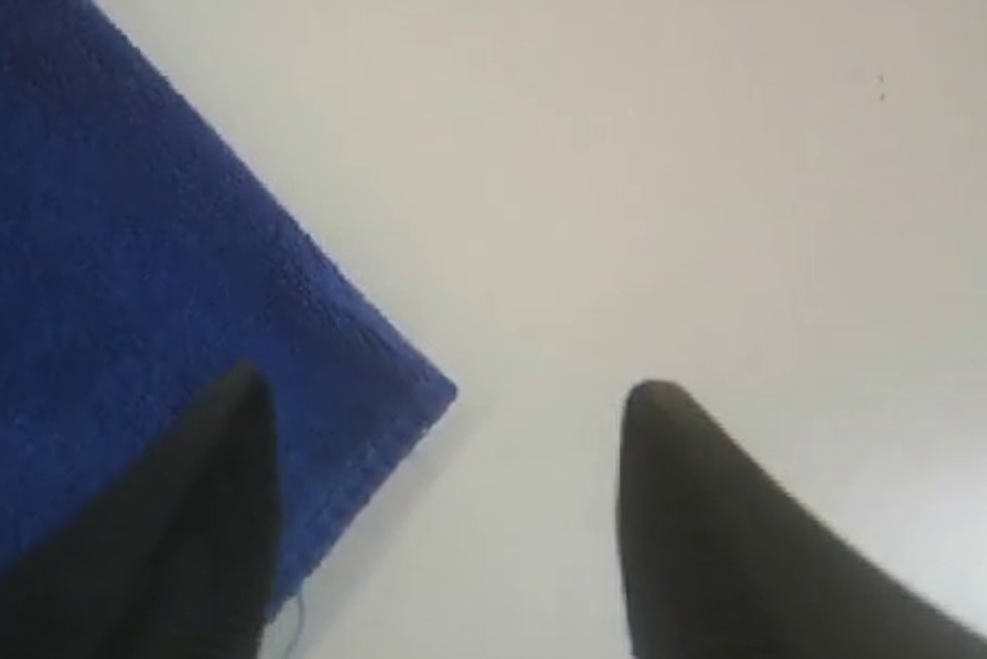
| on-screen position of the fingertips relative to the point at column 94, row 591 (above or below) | Above. |
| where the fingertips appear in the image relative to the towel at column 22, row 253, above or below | Below. |
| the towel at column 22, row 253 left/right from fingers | 7 centimeters left. |
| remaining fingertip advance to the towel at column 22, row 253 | 6 centimeters. |
